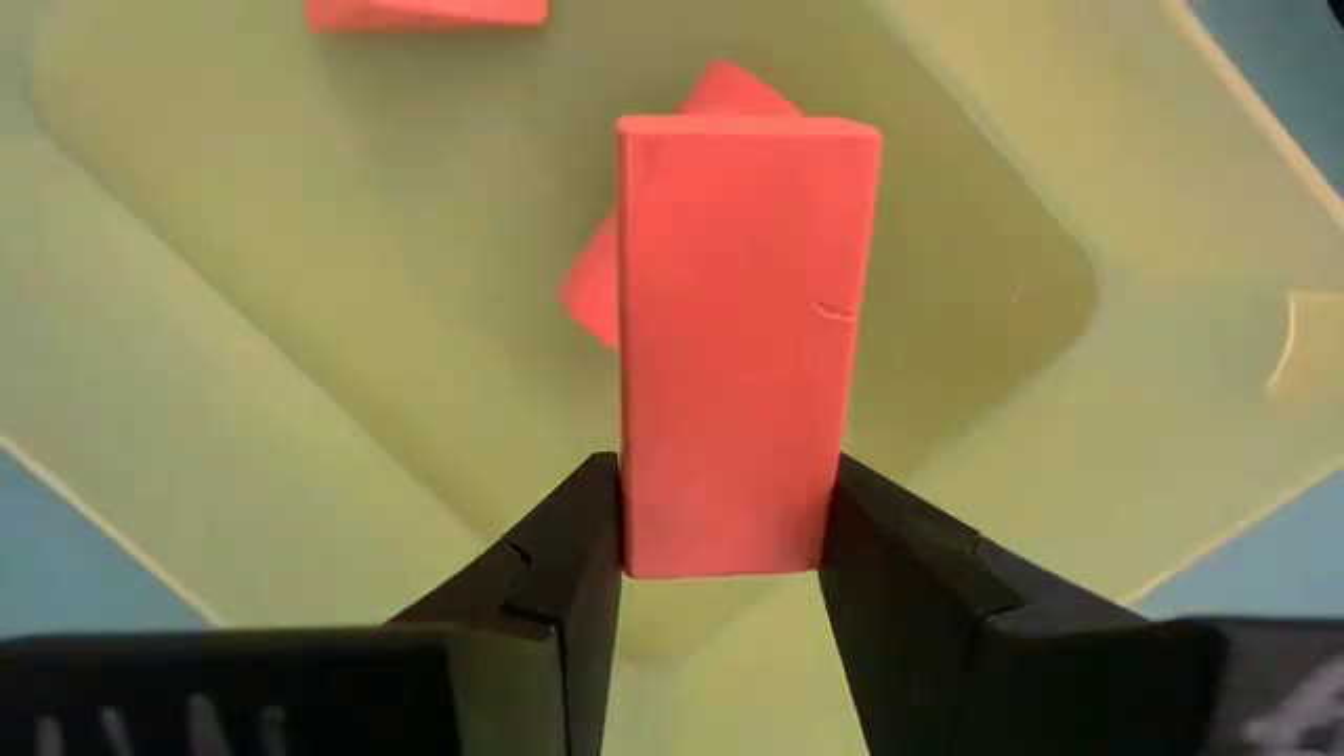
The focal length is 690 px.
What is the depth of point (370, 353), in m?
0.188
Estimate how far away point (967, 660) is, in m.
0.061
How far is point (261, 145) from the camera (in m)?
0.176
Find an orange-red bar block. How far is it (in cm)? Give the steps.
Pixel: (746, 339)
Edge pixels: (622, 346), (853, 346)
Apparent size = 853 - 622 = 231 px
Actual size ≈ 2.9 cm
Depth = focal length × actual size / apparent size = 690 × 2.9 / 231 = 8.7 cm
